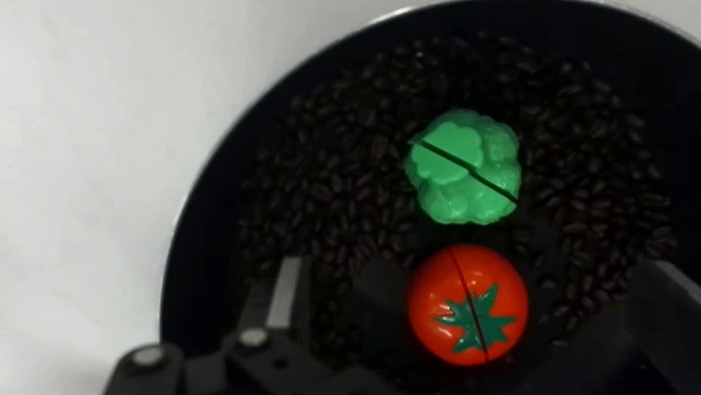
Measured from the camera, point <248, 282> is 30.6 centimetres away.
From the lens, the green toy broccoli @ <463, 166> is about 23.7 centimetres away.
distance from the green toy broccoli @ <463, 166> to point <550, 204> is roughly 8.5 centimetres
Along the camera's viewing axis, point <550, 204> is 29.8 centimetres out.
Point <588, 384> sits 31.1 centimetres from the camera.
